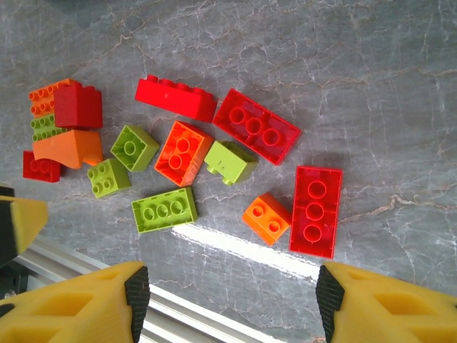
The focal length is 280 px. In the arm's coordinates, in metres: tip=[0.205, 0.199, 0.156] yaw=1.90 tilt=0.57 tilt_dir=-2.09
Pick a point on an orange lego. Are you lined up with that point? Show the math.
Orange lego: at (265, 216)
Spot straight below the gripper: (297, 211)
Offset right in the picture ≈ -0.022 m
Offset up in the picture ≈ -0.004 m
Picture right, in the arm's axes = (cos(yaw), sin(yaw)) = (cos(1.90), sin(1.90)) = (-0.323, 0.946)
Picture up, in the arm's axes = (-sin(yaw), cos(yaw)) = (-0.946, -0.323)
Move = offset right * picture right + offset up * picture up = -0.022 * (-0.323, 0.946) + (-0.004) * (-0.946, -0.323) = (0.011, -0.020) m
New position = tip + move = (0.205, 0.199) + (0.011, -0.020) = (0.216, 0.179) m
Length of the move = sqrt(0.011^2 + (-0.020)^2) = 0.023 m
Lined up (within 0.02 m)? 0.023 >= 0.02, so no
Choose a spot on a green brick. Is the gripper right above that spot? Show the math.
Green brick: at (172, 209)
Spot straight below the gripper: (297, 211)
Offset right in the picture ≈ -0.115 m
Offset up in the picture ≈ -0.007 m
Picture right, in the arm's axes = (cos(yaw), sin(yaw)) = (cos(1.90), sin(1.90)) = (-0.323, 0.946)
Picture up, in the arm's axes = (-sin(yaw), cos(yaw)) = (-0.946, -0.323)
Move = offset right * picture right + offset up * picture up = -0.115 * (-0.323, 0.946) + (-0.007) * (-0.946, -0.323) = (0.044, -0.107) m
New position = tip + move = (0.205, 0.199) + (0.044, -0.107) = (0.249, 0.092) m
Length of the move = sqrt(0.044^2 + (-0.107)^2) = 0.116 m
Lined up (within 0.02 m)? 0.116 >= 0.02, so no
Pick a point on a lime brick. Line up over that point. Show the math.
Lime brick: at (227, 160)
Spot straight below the gripper: (297, 211)
Offset right in the picture ≈ -0.051 m
Offset up in the picture ≈ 0.037 m
Picture right, in the arm's axes = (cos(yaw), sin(yaw)) = (cos(1.90), sin(1.90)) = (-0.323, 0.946)
Picture up, in the arm's axes = (-sin(yaw), cos(yaw)) = (-0.946, -0.323)
Move = offset right * picture right + offset up * picture up = -0.051 * (-0.323, 0.946) + 0.037 * (-0.946, -0.323) = (-0.019, -0.060) m
New position = tip + move = (0.205, 0.199) + (-0.019, -0.060) = (0.186, 0.139) m
Length of the move = sqrt((-0.019)^2 + (-0.060)^2) = 0.063 m
Lined up before moving (within 0.02 m)? 0.063 >= 0.02, so no
